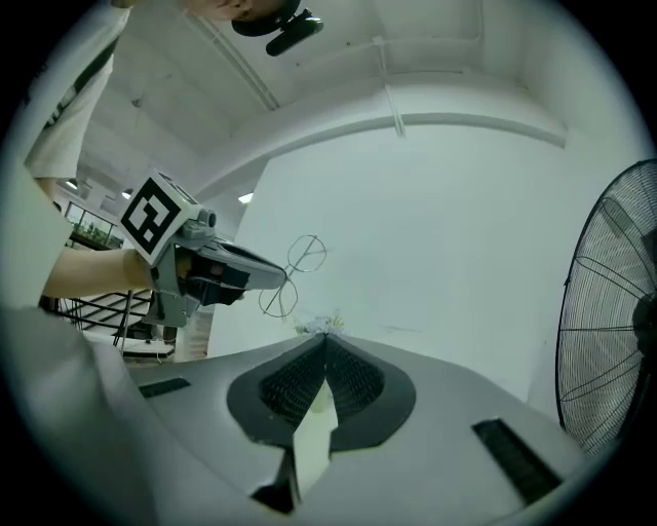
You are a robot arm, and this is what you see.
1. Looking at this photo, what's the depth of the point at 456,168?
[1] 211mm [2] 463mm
2
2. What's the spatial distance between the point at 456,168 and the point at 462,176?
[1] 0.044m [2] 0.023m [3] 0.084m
1
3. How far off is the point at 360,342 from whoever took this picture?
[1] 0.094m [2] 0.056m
1
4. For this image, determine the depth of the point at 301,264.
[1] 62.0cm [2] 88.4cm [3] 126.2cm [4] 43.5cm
1
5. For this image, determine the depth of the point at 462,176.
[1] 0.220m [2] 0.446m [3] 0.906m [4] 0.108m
2
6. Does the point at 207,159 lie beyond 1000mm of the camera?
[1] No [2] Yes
2
